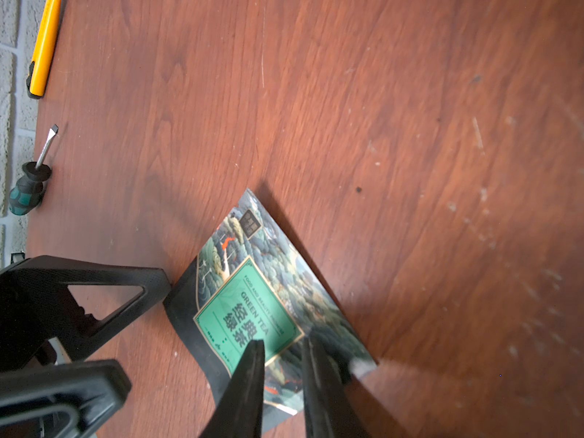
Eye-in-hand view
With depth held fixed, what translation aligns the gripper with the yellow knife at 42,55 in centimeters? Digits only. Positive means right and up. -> [-30.3, 11.7]
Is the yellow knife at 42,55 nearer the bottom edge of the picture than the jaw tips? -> no
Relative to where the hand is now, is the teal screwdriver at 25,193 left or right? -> left
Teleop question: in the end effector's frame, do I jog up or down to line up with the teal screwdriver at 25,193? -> down
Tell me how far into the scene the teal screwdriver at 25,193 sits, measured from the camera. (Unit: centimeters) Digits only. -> 32.4
